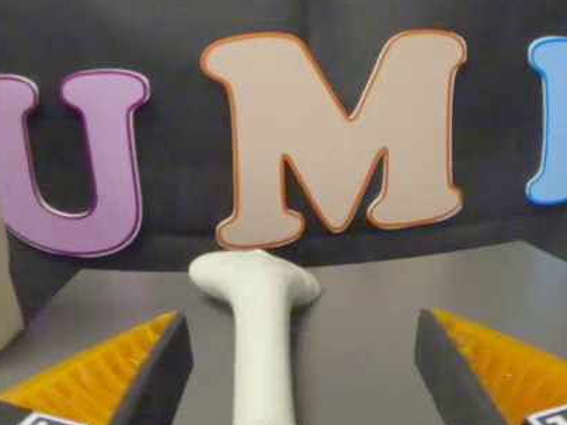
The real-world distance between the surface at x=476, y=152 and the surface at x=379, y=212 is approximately 16.9 cm.
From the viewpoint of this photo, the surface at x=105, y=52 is 50.6 cm away.
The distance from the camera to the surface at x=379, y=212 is 60.7 cm.
